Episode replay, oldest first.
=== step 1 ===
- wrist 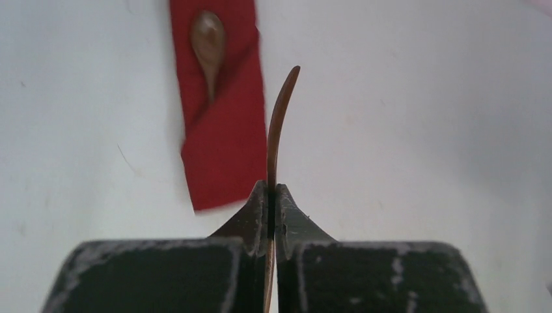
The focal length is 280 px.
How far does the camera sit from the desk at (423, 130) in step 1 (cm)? 39.4 centimetres.
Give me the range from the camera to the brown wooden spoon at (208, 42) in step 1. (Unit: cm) 27.5 centimetres.
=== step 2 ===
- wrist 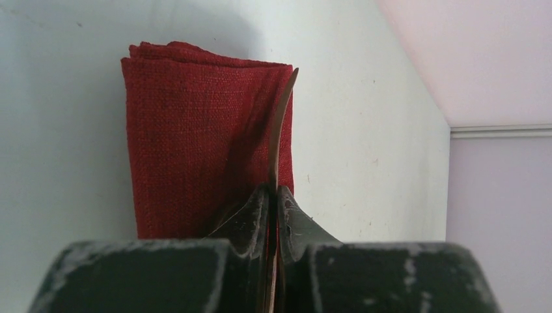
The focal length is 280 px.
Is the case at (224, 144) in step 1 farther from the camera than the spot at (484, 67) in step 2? No.
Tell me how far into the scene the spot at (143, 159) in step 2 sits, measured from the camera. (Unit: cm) 9.2 centimetres.
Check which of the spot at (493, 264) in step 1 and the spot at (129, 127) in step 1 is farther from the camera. The spot at (493, 264) in step 1.
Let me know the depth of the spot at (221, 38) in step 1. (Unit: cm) 28.1 centimetres.
